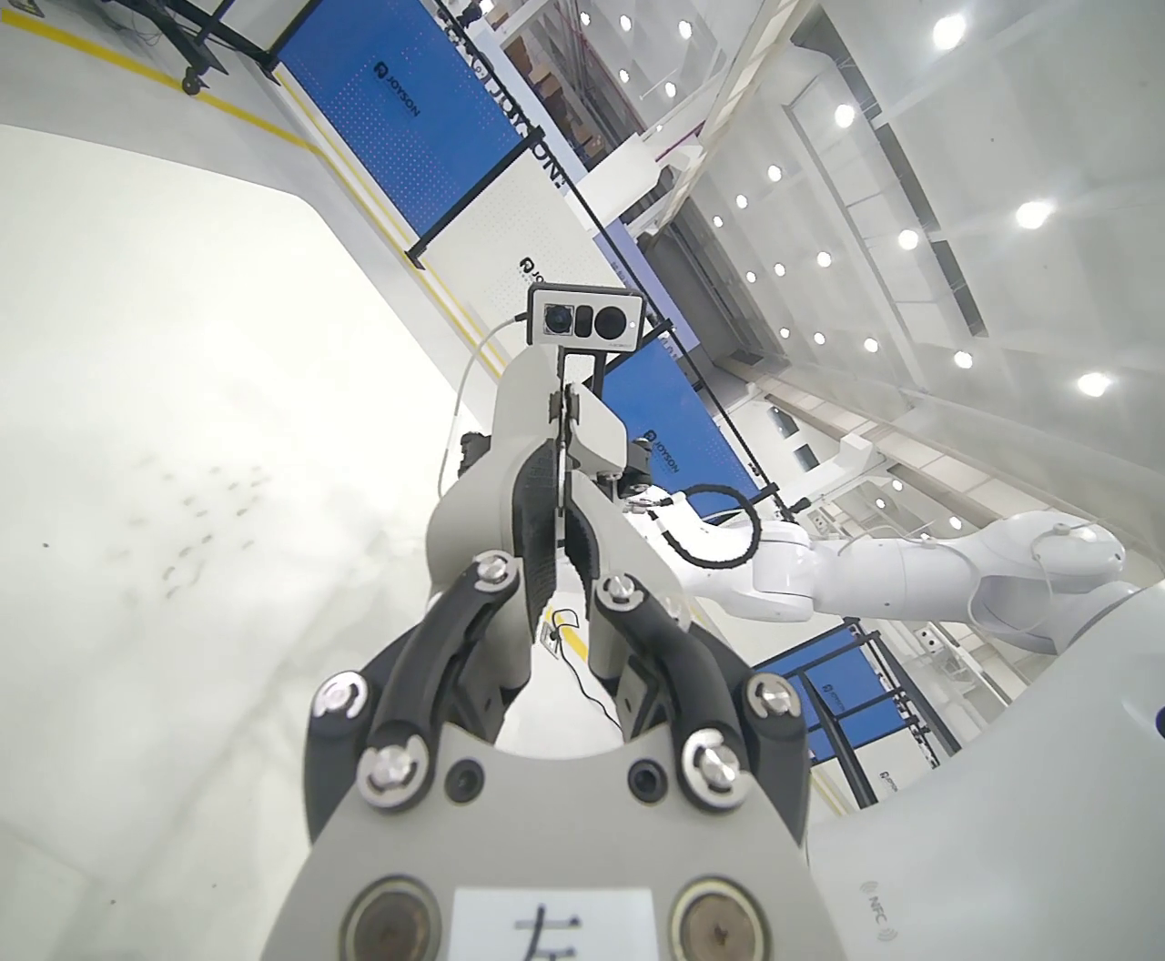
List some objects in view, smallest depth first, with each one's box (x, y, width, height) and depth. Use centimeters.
- blue partition panel: [281, 0, 239, 234], 245.0 cm
- blue partition panel: [757, 626, 149, 137], 269.5 cm
- white partition panel: [422, 152, 201, 204], 273.2 cm
- blue partition panel: [603, 340, 155, 176], 302.8 cm

